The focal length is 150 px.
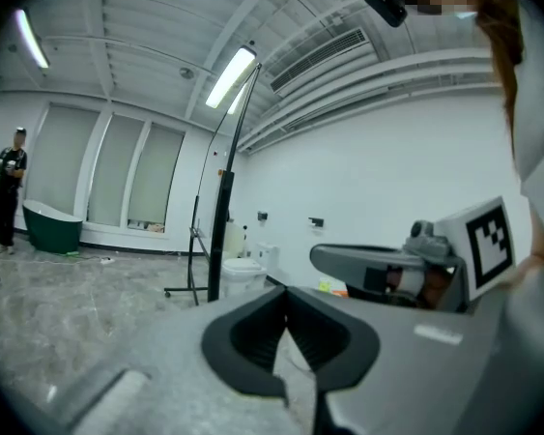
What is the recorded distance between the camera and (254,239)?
2531 mm

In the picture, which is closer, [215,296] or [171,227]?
[215,296]

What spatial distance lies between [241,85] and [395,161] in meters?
1.92

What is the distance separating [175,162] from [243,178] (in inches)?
57.29

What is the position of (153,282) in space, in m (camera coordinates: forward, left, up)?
(1.361, 1.389, -0.762)

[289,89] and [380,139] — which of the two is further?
[289,89]

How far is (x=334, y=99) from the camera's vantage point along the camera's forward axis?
1.30 meters

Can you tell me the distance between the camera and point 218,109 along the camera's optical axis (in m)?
2.13

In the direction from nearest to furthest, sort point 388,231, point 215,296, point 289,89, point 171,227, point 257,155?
1. point 215,296
2. point 388,231
3. point 289,89
4. point 171,227
5. point 257,155

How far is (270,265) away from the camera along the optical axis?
1.63m

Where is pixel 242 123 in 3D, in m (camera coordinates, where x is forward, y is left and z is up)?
(0.472, 0.111, 0.343)

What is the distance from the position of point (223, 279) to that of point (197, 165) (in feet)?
7.08

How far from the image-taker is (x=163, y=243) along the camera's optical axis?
7.523ft

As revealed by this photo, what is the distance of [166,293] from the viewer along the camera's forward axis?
1.21 metres

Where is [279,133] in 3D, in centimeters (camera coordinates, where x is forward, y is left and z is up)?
(234.8, -12.8, 147.2)

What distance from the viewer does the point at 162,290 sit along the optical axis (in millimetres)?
1286

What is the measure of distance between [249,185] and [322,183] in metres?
1.69

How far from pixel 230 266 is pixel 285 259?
30.10 inches

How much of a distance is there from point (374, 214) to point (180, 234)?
298.0cm

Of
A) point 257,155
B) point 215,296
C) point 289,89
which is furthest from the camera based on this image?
point 257,155

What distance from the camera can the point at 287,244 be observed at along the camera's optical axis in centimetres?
192.9

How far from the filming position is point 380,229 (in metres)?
1.10

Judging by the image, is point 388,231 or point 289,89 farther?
point 289,89
